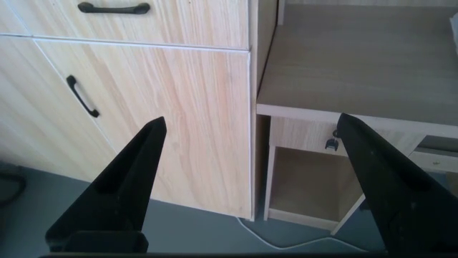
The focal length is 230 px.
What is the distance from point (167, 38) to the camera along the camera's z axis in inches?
14.93

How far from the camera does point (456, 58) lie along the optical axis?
0.48m

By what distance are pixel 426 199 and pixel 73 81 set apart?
24.00 inches

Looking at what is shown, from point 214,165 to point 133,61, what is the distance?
1.118 feet

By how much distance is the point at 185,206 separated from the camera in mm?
1040

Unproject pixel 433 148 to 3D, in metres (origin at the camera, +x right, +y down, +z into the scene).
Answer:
(0.404, 0.027, 0.456)

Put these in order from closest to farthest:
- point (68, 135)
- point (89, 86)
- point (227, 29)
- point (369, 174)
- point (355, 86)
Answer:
point (369, 174), point (227, 29), point (355, 86), point (89, 86), point (68, 135)

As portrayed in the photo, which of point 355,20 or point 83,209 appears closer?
point 83,209

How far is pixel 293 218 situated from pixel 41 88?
35.82 inches

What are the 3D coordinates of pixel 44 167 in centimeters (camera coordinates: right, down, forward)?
(-87.5, 15.4, 110.1)

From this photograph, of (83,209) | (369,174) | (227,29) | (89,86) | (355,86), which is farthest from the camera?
(89,86)

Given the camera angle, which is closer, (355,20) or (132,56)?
(132,56)

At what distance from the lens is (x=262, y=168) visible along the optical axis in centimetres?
72.5

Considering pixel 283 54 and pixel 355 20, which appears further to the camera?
pixel 355 20

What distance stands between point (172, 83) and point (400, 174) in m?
0.42

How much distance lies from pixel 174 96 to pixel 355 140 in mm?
412

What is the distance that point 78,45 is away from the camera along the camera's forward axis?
17.23 inches

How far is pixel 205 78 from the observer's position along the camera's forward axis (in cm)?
42.4

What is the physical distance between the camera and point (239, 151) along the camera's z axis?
22.50 inches

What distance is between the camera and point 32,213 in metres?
1.09

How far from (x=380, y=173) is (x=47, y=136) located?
1.00 meters

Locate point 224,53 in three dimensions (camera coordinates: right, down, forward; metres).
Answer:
(-0.006, -0.130, 0.374)

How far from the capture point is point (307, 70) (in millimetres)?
490
